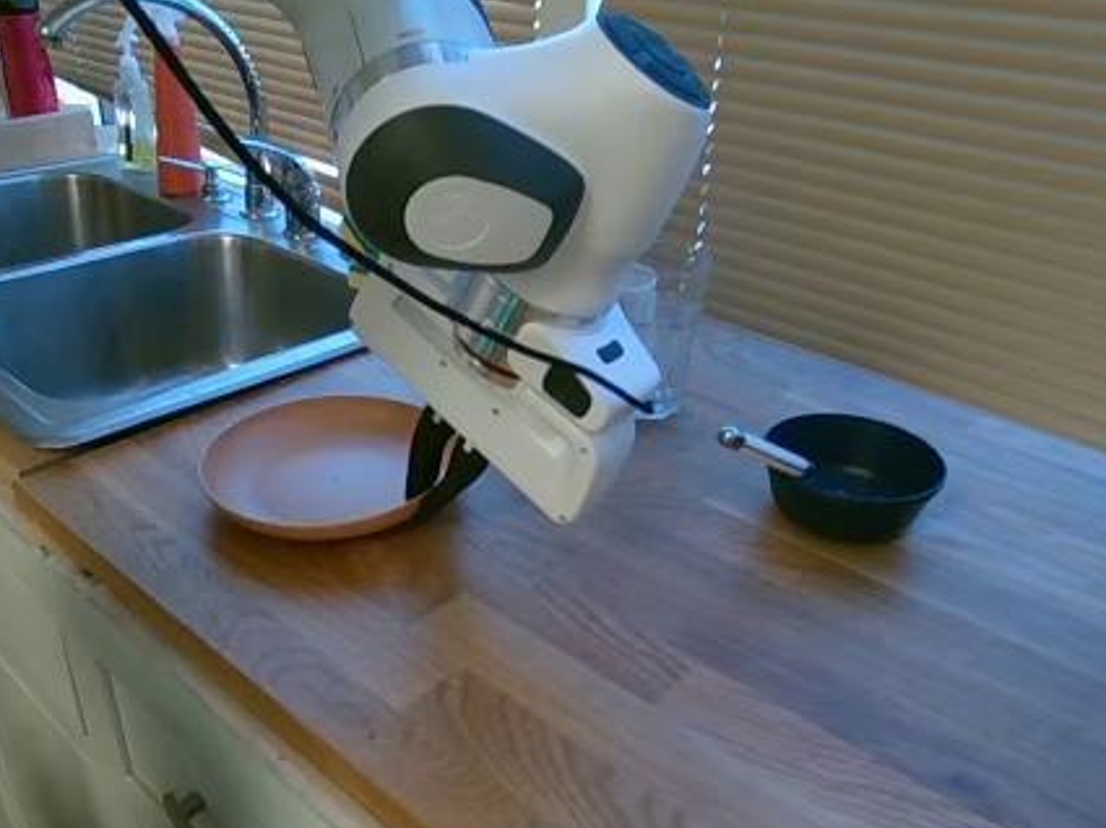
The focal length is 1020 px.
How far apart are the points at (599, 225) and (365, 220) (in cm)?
11.4
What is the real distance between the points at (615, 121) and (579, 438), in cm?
17.2
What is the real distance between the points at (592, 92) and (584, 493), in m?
0.219
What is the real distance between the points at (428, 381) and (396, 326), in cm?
3.9
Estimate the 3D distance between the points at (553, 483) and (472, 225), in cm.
18.4
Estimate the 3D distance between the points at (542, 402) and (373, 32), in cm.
20.6
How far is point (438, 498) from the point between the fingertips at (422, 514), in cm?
3.6
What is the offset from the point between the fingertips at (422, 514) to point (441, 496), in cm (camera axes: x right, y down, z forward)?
1.4, -1.3, -3.5
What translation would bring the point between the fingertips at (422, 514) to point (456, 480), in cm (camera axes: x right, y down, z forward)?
2.4, -2.3, -5.0
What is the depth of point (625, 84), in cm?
45.4
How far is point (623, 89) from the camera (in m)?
0.454
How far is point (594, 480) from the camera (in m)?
0.572
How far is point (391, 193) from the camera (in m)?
0.450
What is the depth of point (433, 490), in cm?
67.6
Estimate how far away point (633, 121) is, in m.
0.461
